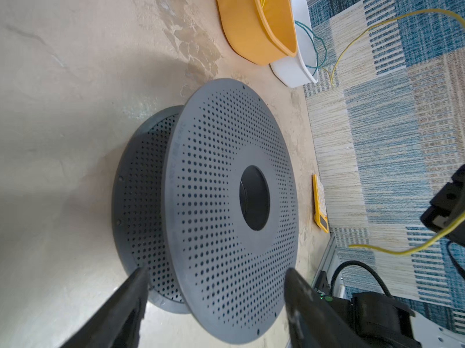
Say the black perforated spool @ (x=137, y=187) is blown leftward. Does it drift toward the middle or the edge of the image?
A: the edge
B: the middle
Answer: A
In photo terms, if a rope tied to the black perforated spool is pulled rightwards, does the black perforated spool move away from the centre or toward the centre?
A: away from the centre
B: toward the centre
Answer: B
